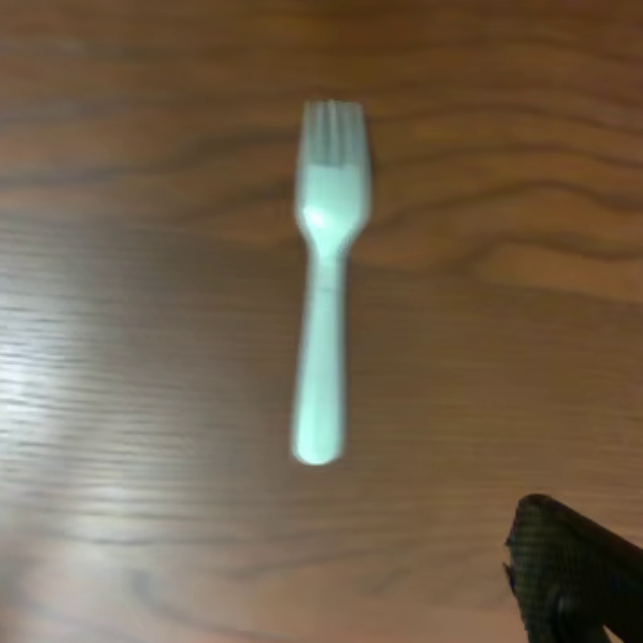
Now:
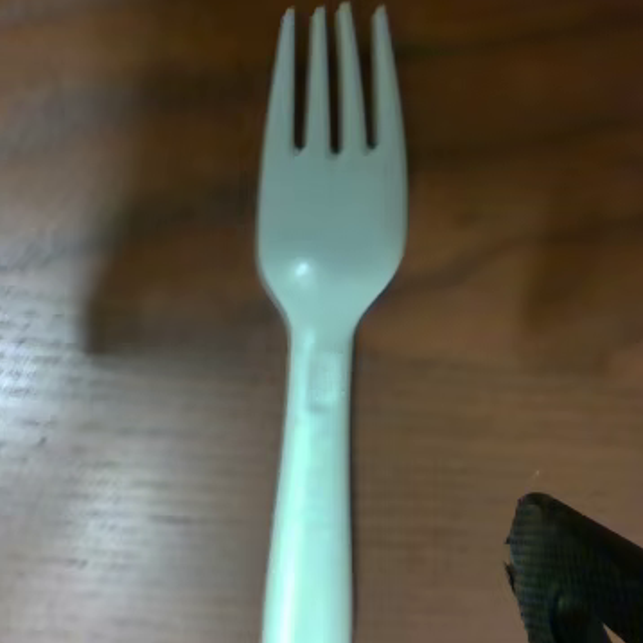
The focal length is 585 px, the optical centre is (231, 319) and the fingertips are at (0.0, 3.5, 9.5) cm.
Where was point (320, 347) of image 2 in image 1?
[328, 257]
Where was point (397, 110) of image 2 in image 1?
[366, 149]
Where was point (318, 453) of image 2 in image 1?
[326, 314]
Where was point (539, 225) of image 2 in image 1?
[433, 199]
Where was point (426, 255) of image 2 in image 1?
[379, 214]
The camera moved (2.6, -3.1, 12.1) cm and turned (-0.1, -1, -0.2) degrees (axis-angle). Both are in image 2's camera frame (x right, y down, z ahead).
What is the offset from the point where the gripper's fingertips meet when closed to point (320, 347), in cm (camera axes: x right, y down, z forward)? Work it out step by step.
Match in image 1: (328, 257)
Lens distortion: small
Corrected for the turn = (328, 257) rotated by (0.1, 1, 0.2) degrees = (339, 256)
Parallax in y = 256 - 347 = -91 px
Pixels from centre = 256 - 319 = -63 px
Depth = (focal length * move down - pixels from centre * move ahead) / parallax = (585 * (-3.1) - (-63) * 12.1) / (-91) = (-1813.5 - (-762.3)) / (-91) = -1051.2 / (-91) = 11.6 cm
Right of the camera = (x - centre x) * depth / focal length = (320 - 231) * 11.6 / 585 = 1.8 cm
Down from the camera = (y - centre y) * depth / focal length = (347 - 319) * 11.6 / 585 = 0.6 cm
Offset = (right, down, depth) - fingertips = (1.8, 0.6, 11.6) - (0.0, 3.5, 9.5) = (1.8, -2.9, 2.1) cm
Between the fingers? no
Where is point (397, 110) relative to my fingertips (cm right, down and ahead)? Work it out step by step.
Match in image 1: (366, 149)
Lens distortion: small, but the parallax is too slight for a reliable depth
Depth by eye ≈ 10.0 cm
Right of the camera = (x - centre x) * depth / focal length = (397 - 231) * 10.0 / 585 = 2.8 cm
Down from the camera = (y - centre y) * depth / focal length = (110 - 319) * 10.0 / 585 = -3.6 cm
Offset = (right, down, depth) - fingertips = (2.8, -3.6, 10.0) - (0.0, 3.5, 9.5) = (2.8, -7.1, 0.5) cm
Between the fingers? no
